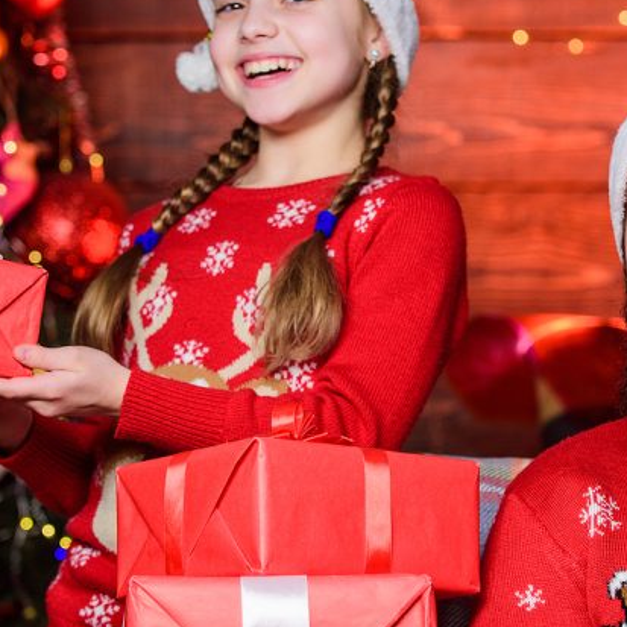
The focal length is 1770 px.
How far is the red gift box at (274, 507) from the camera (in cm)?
160.2
